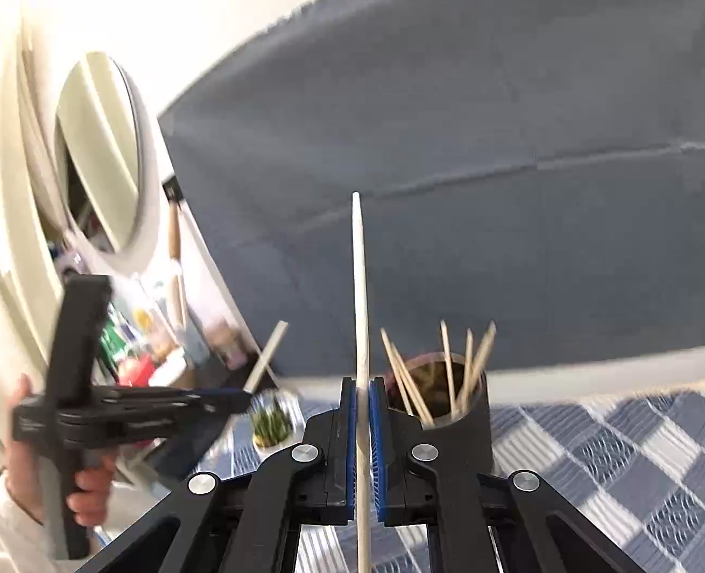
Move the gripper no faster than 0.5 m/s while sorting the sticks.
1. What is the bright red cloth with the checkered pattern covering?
The checkered cloth is blue and white, not red, and it covers the surface beneath the dark container.
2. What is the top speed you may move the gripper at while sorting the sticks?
0.5 m/s
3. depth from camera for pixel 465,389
Approx. 29.6 cm
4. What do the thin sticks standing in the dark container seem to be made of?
Wood
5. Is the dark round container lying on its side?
No, the container is standing upright.
